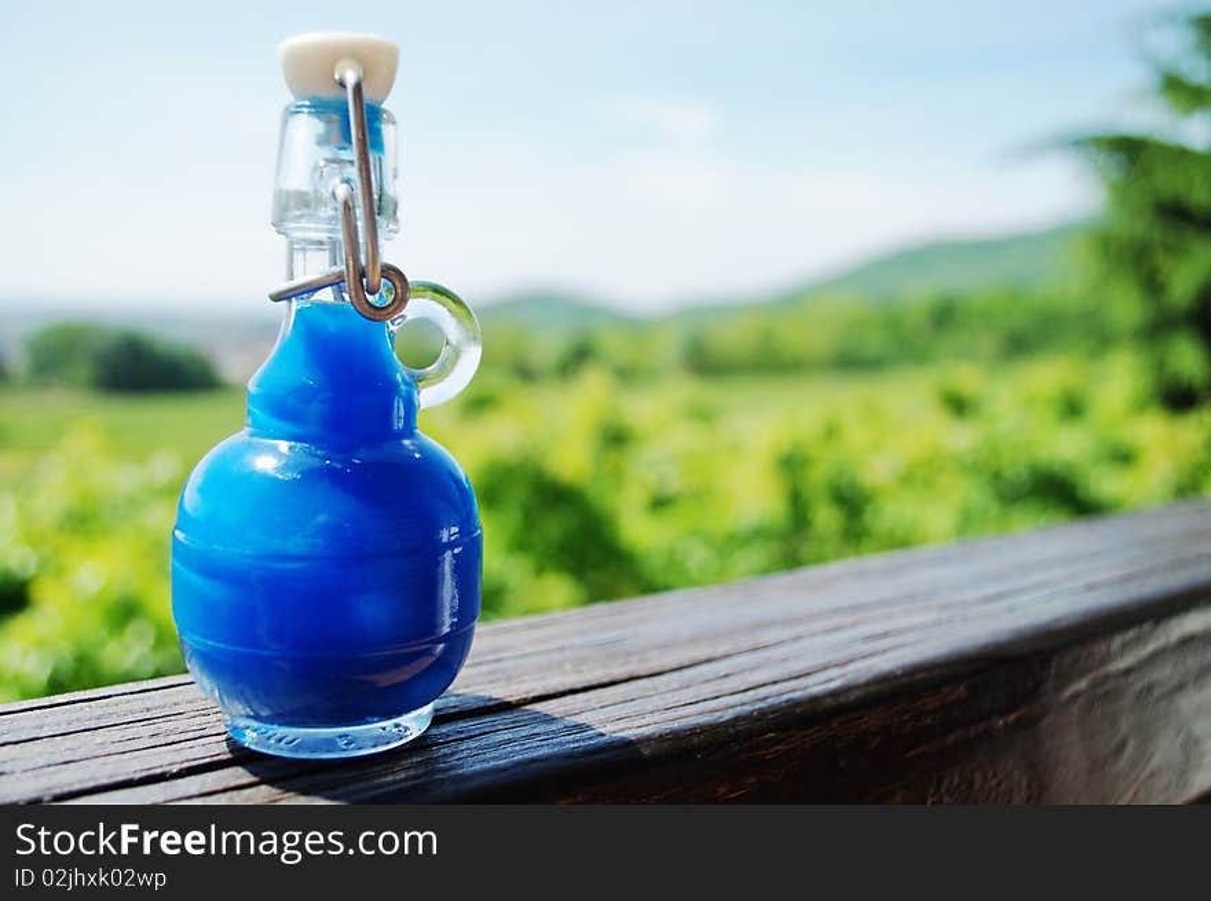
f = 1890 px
Judging from the image, the metal clasp at (x=366, y=260) is about 38 mm long.
A grasp on the metal clasp at (x=366, y=260) requires a jaw opening of about 19 mm.
The blue glass bottle at (x=332, y=500) has a width of 43 mm.
Based on the photo, the length of the white cork stopper at (x=324, y=61) is estimated at 18 mm.
